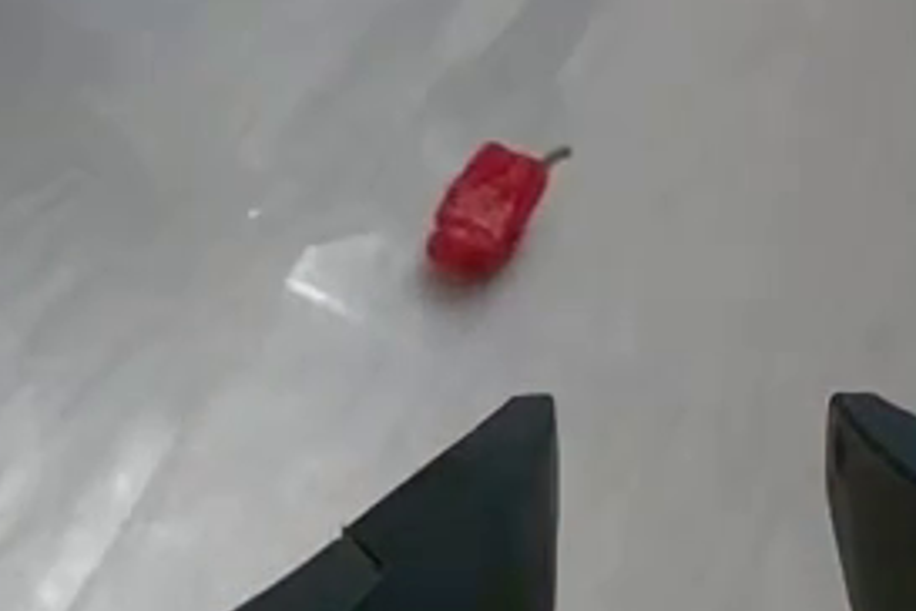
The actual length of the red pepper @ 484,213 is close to 3.6 cm.
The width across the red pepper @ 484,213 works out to 2.2 cm.
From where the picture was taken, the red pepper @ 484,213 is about 26.9 cm away.
